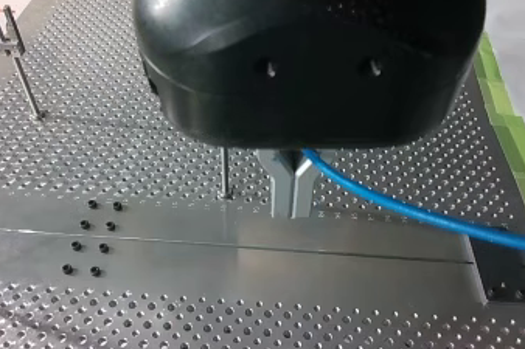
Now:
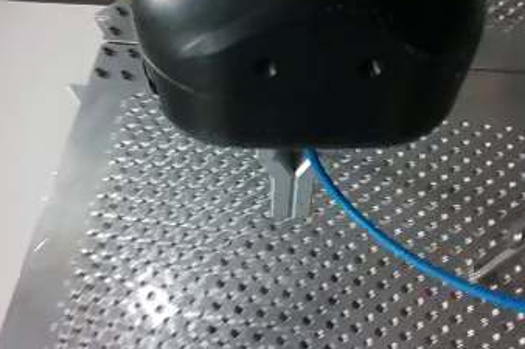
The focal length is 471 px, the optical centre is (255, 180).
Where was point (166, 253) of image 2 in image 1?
out of view
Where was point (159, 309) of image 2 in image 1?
out of view
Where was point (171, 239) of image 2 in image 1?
out of view
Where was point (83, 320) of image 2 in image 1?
out of view
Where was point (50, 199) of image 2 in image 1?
out of view
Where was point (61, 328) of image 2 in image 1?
out of view
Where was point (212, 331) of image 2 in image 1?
out of view
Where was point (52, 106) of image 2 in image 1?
out of view
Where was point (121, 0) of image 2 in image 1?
out of view
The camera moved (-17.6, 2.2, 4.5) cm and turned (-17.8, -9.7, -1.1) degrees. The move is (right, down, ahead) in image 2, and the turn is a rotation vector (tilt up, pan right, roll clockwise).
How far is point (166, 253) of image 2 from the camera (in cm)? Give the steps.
Same point in image 1: out of view, so can't triangulate
Depth: about 44.2 cm
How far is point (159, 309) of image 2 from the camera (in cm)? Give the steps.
Same point in image 1: out of view, so can't triangulate
Depth: about 42.2 cm
